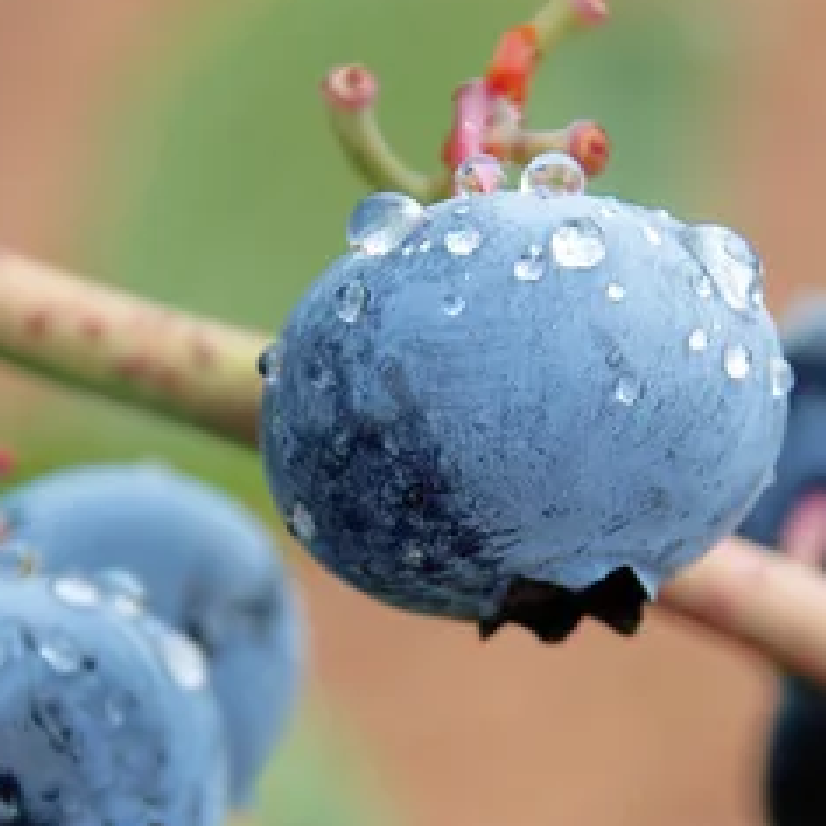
breadth of the ripe blue blueberry at <523, 404>:
1.5 cm.
the ripe blue blueberry at <523, 404> range from camera:
12.3 cm.
